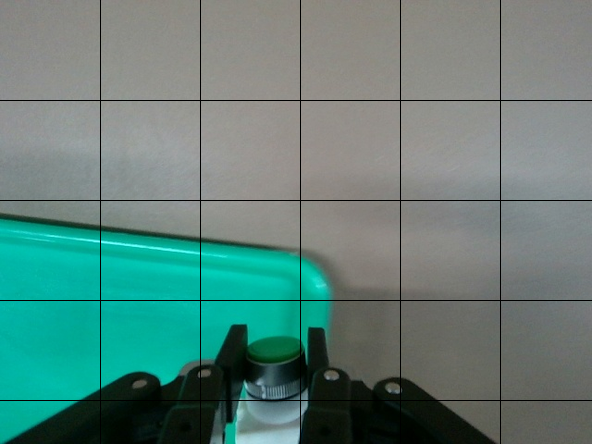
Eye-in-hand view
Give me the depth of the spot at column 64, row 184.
I'd say 24.0 cm.

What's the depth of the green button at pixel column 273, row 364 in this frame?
Close to 13.1 cm.

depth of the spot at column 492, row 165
22.8 cm, roughly.

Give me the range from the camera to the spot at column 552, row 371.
Approximately 24.3 cm.

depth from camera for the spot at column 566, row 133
The spot at column 566, row 133 sits about 22.4 cm away.

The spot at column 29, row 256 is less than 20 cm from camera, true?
No

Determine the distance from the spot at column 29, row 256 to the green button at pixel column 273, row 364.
The distance is about 21.4 cm.

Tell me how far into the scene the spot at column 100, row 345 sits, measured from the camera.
25.3 cm from the camera.

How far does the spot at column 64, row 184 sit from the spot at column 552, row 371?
approx 35.6 cm

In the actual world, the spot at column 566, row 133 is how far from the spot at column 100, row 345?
Around 34.2 cm.

